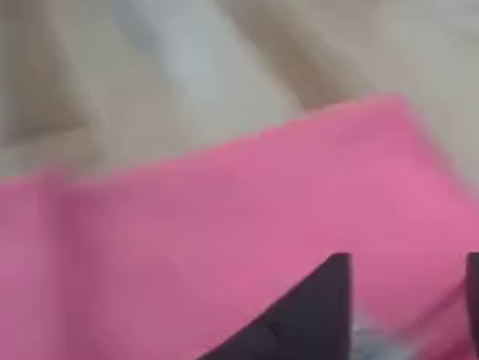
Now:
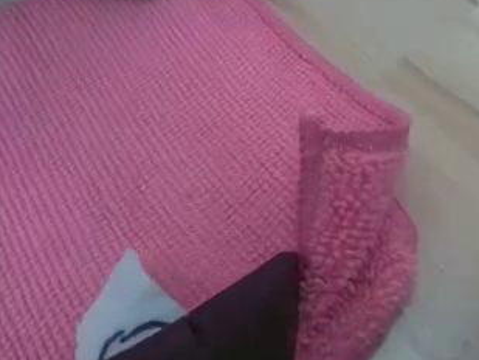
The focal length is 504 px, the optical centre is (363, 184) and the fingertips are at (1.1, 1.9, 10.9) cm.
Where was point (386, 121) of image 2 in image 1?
out of view
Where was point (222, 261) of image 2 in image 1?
[415, 304]
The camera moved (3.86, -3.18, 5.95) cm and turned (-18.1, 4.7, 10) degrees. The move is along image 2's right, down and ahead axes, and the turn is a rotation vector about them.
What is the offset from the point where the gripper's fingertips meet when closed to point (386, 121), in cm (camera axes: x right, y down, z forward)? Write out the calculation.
Match in image 1: out of view, so can't triangulate
Estimated depth: about 13.1 cm
Right of the camera = (x - centre x) * depth / focal length = (386 - 363) * 13.1 / 504 = 0.6 cm
Down from the camera = (y - centre y) * depth / focal length = (121 - 184) * 13.1 / 504 = -1.6 cm
From the fingertips = (right, down, depth) - fingertips = (0.6, -1.6, 13.1) - (1.1, 1.9, 10.9) = (-0.5, -3.5, 2.2) cm
Between the fingers? no
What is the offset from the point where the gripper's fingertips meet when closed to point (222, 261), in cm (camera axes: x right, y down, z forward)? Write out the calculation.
Match in image 1: (415, 304)
Lens distortion: small
Corrected for the turn = (415, 304) rotated by (18.1, -4.7, -10) degrees = (378, 136)
Parallax in x = 378 - 222 = 156 px
Pixels from centre = 378 - 363 = 15 px
Depth = (focal length * move right - pixels from centre * move ahead) / parallax = (504 * 3.86 - 15 * 5.95) / 156 = (1945.44 - 89.25) / 156 = 1856.19 / 156 = 11.9 cm
Right of the camera = (x - centre x) * depth / focal length = (222 - 363) * 11.9 / 504 = -3.3 cm
Down from the camera = (y - centre y) * depth / focal length = (261 - 184) * 11.9 / 504 = 1.8 cm
From the fingertips = (right, down, depth) - fingertips = (-3.3, 1.8, 11.9) - (1.1, 1.9, 10.9) = (-4.4, -0.1, 1.0) cm
Between the fingers? maybe
